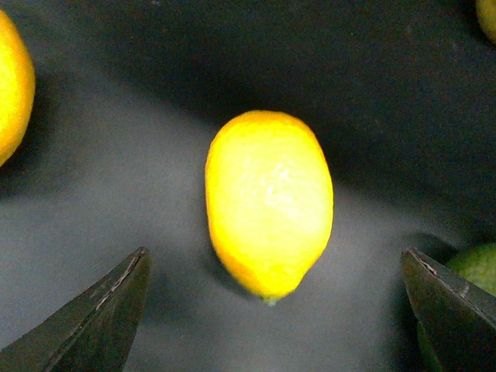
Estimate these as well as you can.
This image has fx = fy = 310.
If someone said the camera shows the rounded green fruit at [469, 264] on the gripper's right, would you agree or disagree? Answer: Agree.
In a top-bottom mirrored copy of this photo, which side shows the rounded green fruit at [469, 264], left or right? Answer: Right.
